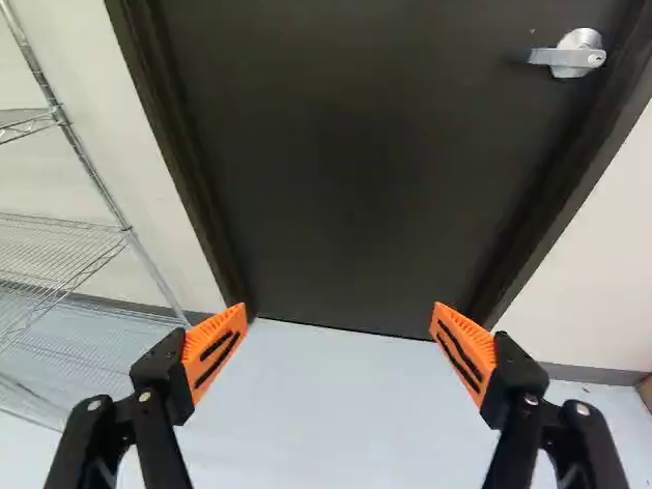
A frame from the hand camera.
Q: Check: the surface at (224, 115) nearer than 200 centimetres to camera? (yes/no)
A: Yes.
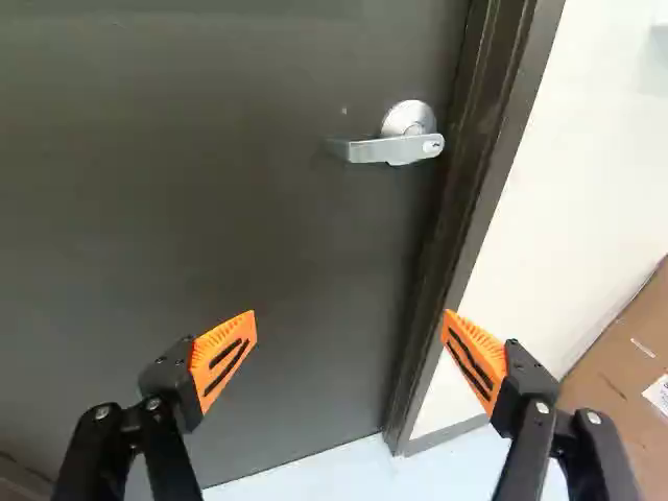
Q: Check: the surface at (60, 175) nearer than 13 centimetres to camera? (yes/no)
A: No.
